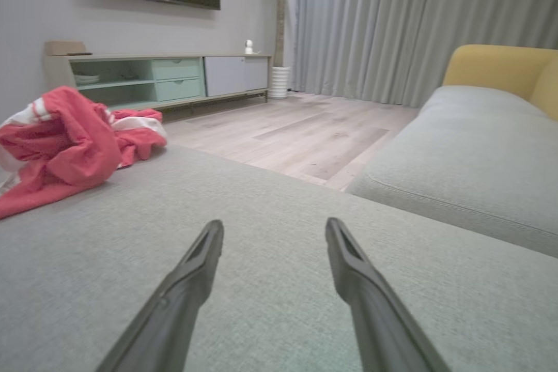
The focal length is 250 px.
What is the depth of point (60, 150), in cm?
31.3
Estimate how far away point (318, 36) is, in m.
3.357
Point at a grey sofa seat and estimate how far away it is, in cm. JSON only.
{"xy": [487, 168], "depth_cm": 45.8}
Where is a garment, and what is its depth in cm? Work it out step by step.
Location: (65, 142)
Edge pixels: (37, 99), (73, 194)
Size in the image = sqrt((73 - 37)^2 + (194 - 99)^2) = 102 px
Real size ≈ 11.8 cm
Depth = focal length * real size / size in the image = 250 * 11.8 / 102 = 28.9 cm
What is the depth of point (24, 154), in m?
0.302
